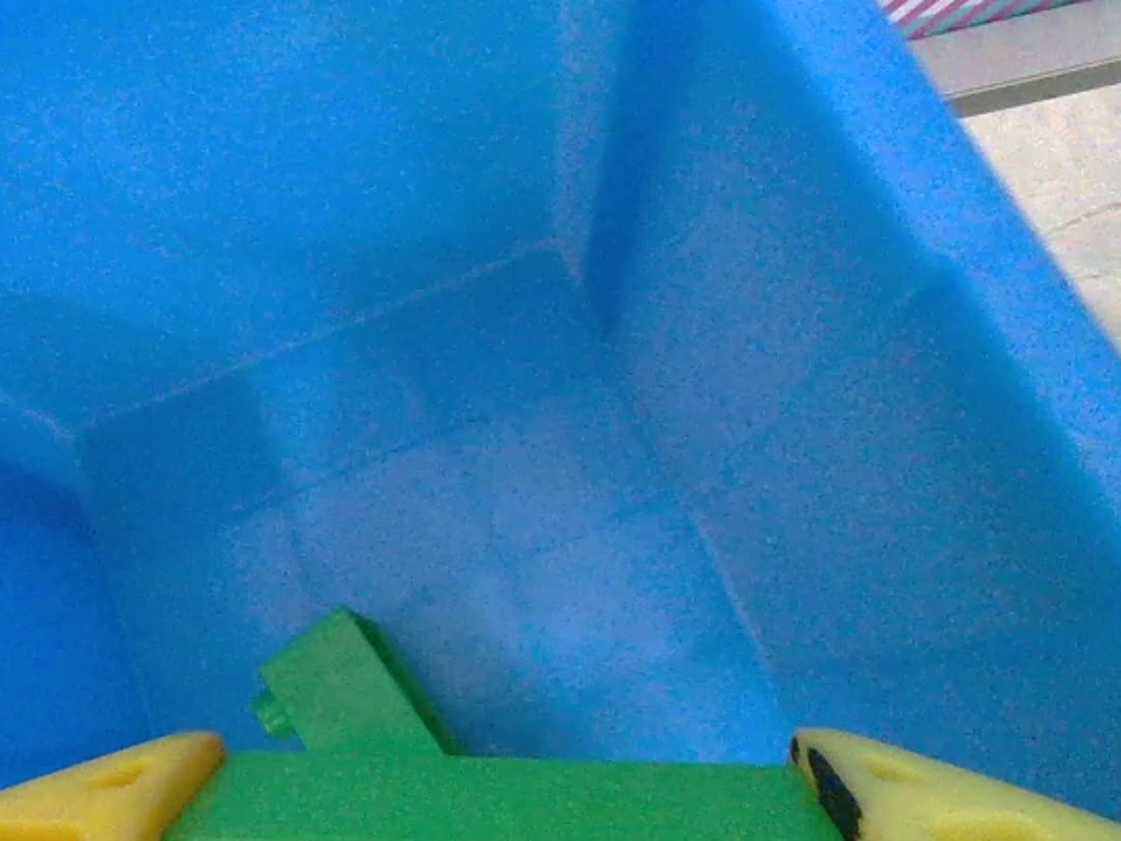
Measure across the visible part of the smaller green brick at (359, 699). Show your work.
Physical span ≈ 2.1 cm
Edges: (294, 738), (398, 677)
Apparent span = √((398 - 294)² + (738 - 677)²) = 121 px
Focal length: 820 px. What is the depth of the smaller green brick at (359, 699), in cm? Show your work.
Distance from the camera = focal length · physical span / apparent span = 820 · 2.1 / 121 = 14.2 cm
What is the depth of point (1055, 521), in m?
0.079
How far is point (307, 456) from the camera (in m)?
0.189
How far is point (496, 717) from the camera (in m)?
0.173
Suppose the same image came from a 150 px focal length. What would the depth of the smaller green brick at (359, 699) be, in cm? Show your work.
Distance from the camera = focal length · physical span / apparent span = 150 · 2.1 / 121 = 2.6 cm
